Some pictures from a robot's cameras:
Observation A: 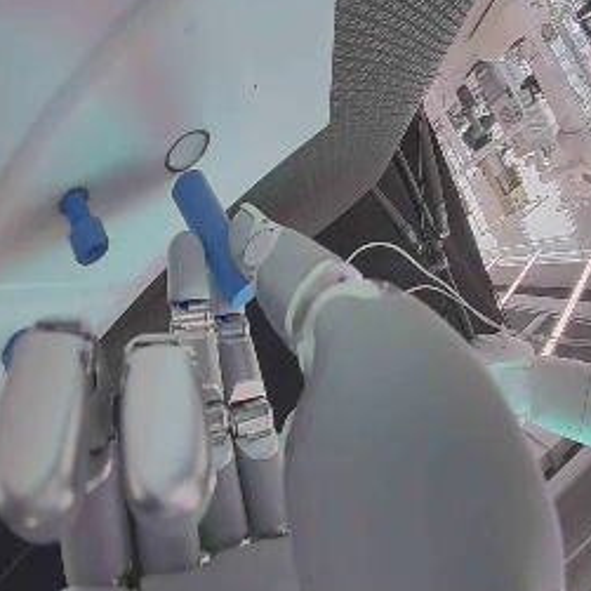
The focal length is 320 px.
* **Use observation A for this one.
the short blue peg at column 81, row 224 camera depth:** 9.5 cm
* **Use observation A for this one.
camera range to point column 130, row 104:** 9.0 cm
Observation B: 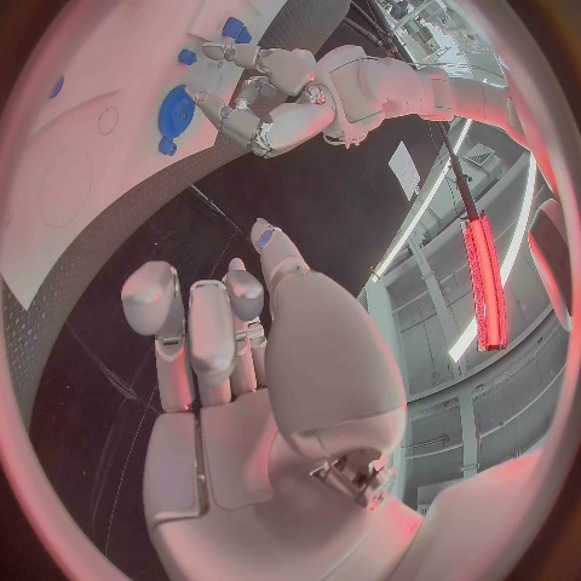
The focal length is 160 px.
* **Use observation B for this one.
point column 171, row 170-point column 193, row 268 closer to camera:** point column 171, row 170
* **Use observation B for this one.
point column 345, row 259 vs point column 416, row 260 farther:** point column 416, row 260
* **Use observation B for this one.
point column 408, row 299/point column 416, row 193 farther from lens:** point column 408, row 299
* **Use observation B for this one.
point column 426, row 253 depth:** 221.7 cm
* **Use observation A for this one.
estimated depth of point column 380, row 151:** 40.6 cm
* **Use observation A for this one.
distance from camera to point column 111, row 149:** 9.9 cm
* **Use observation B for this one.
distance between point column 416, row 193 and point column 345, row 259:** 73.1 cm
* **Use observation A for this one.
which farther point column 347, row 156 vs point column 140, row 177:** point column 347, row 156
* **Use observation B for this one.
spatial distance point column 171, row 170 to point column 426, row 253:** 336.9 cm
